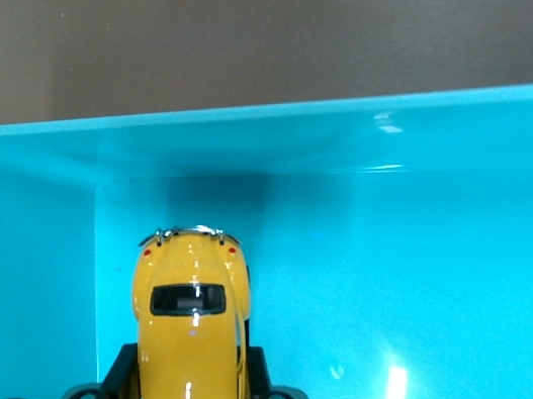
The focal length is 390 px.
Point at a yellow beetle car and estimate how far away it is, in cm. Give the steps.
Location: (189, 346)
Edge pixels: (137, 348), (248, 346)
Size in pixels = sqrt((248 - 137)**2 + (348 - 346)**2) = 111 px
True size ~ 4.1 cm
Depth = focal length * true size / size in pixels = 390 * 4.1 / 111 = 14.4 cm
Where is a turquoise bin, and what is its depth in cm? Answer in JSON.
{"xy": [16, 236], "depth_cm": 19.6}
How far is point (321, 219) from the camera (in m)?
0.220
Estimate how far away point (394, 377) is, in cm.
21.4
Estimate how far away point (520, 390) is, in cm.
19.9
